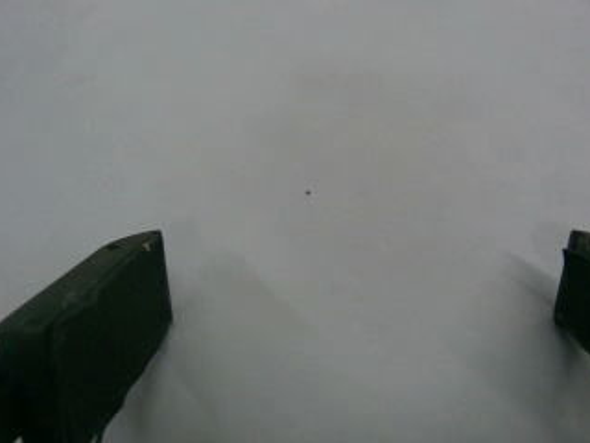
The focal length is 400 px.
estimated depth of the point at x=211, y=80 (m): 0.13
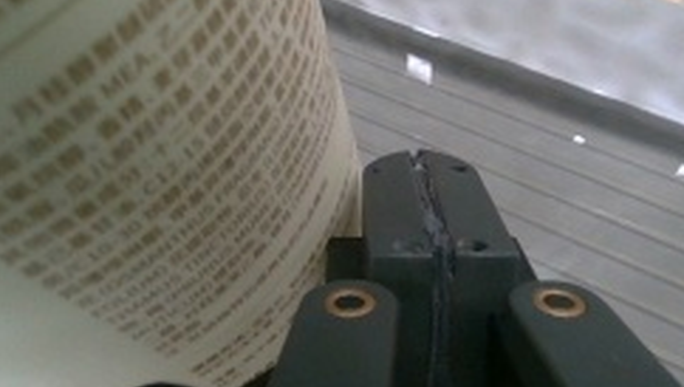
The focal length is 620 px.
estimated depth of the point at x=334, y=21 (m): 0.21
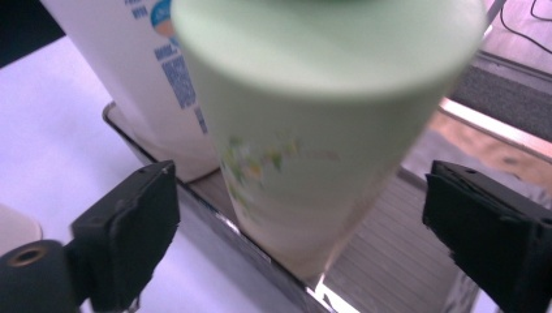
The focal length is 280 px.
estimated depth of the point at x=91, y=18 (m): 0.13
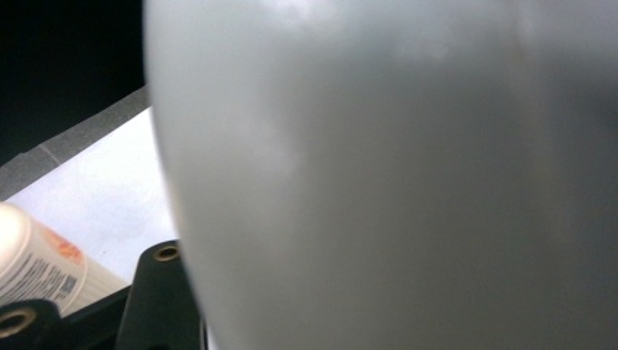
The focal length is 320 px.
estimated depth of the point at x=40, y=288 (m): 0.17
